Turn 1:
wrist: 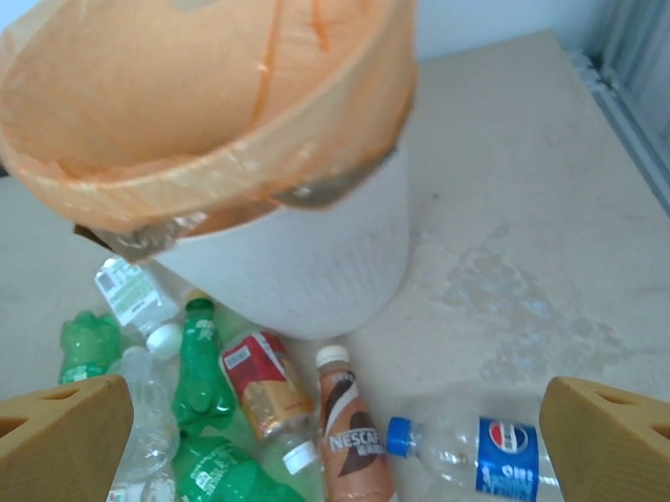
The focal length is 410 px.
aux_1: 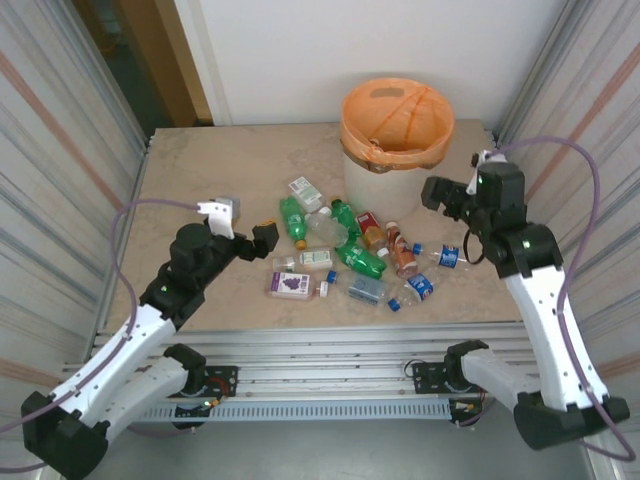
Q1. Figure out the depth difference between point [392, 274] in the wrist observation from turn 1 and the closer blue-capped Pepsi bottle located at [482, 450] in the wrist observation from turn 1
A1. approx. 93 millimeters

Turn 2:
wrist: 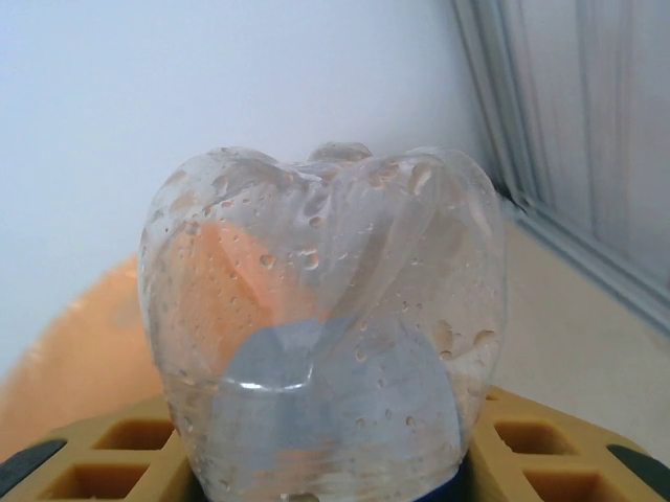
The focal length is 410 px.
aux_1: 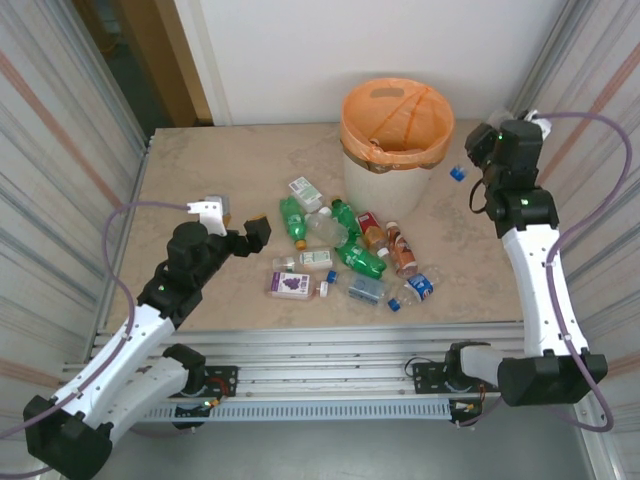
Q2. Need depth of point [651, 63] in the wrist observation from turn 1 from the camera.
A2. approx. 507 millimeters

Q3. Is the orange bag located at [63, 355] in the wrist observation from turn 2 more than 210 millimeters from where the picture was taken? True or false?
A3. true

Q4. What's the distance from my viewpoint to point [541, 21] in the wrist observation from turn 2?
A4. approx. 390 millimeters

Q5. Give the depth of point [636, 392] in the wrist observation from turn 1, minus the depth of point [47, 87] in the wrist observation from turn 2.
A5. -74 millimeters

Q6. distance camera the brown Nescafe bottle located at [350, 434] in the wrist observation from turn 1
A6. approx. 338 millimeters

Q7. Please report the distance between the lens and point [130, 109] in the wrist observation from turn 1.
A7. approx. 365 millimeters

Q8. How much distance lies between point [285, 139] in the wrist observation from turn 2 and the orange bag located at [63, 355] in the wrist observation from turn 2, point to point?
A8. approx. 350 millimeters

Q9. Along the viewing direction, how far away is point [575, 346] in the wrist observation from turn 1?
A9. approx. 379 millimeters

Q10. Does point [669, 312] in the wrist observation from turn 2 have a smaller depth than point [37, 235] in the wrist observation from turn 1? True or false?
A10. true

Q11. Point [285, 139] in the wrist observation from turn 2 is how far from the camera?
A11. approx. 547 millimeters

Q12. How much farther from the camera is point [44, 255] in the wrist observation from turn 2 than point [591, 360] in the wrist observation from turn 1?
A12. 154 millimeters

